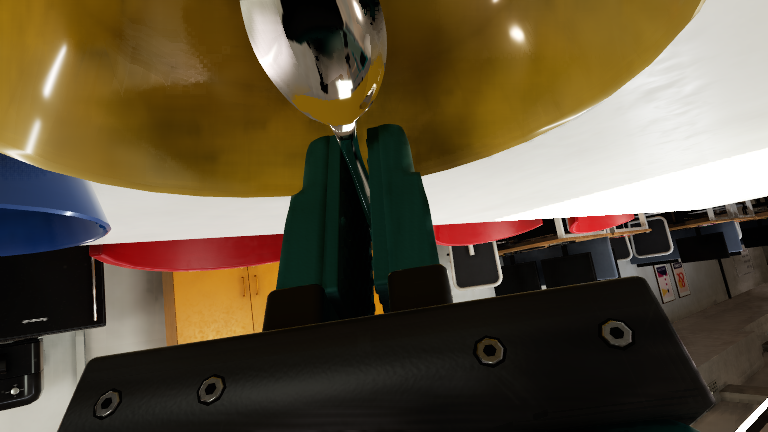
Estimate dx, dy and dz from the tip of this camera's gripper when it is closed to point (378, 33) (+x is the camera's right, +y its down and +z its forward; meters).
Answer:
(0.004, -0.027, -0.041)

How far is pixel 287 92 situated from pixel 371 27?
0.024 meters

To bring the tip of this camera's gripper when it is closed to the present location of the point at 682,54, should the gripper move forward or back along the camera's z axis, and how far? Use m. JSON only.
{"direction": "forward", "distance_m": 0.151}

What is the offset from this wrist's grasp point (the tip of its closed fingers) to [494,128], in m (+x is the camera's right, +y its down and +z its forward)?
(0.042, -0.018, 0.010)

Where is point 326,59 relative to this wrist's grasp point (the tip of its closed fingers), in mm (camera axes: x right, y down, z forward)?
(-9, -25, -32)

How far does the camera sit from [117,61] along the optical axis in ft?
0.366

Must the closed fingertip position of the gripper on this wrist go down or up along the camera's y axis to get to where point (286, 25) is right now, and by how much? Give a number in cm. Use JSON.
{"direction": "up", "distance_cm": 3.0}

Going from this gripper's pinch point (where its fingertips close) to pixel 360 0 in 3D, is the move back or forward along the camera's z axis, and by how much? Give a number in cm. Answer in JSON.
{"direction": "back", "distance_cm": 4.4}

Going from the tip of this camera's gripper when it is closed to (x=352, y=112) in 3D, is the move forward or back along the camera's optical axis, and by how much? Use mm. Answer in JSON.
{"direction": "back", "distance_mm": 30}

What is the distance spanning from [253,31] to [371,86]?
1.09 inches

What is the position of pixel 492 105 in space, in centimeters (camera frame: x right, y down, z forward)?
(3.6, -3.7, 13.9)

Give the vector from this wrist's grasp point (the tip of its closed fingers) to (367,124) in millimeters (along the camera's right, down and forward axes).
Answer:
(-1, -23, 28)

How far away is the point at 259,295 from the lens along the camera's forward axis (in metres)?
2.779

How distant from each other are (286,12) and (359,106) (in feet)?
0.083

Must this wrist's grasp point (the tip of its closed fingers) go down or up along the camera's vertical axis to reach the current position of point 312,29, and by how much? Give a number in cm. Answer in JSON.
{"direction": "up", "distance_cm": 3.0}

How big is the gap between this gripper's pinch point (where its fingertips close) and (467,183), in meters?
0.465

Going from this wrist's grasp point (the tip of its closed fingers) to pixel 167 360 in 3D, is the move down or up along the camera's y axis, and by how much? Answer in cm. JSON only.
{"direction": "down", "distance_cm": 3.6}

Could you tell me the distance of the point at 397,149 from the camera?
10.7 centimetres

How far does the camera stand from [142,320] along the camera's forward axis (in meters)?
2.819

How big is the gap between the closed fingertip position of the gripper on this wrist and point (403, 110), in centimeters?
3.9
